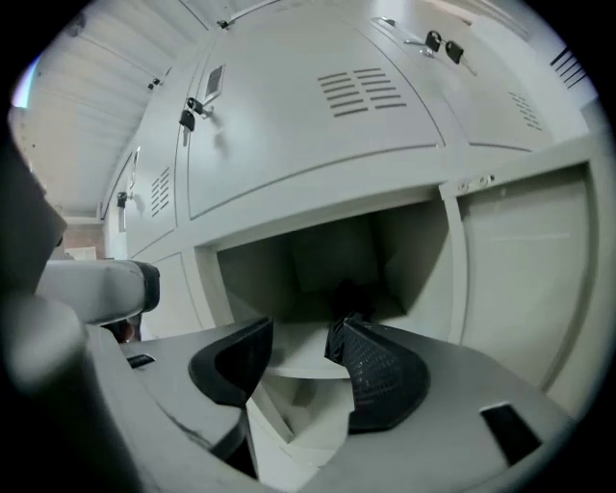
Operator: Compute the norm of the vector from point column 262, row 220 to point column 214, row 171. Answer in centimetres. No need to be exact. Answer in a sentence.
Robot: The actual distance between point column 262, row 220 and point column 214, row 171 is close to 8 centimetres.
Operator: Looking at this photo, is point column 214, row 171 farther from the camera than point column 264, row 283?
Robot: No
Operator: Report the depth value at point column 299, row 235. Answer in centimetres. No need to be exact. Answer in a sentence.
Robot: From the lens, point column 299, row 235 is about 53 centimetres away.
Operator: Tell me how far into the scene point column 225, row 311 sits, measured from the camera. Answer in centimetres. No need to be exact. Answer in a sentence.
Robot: Measured from the camera, point column 225, row 311 is 16 centimetres away.
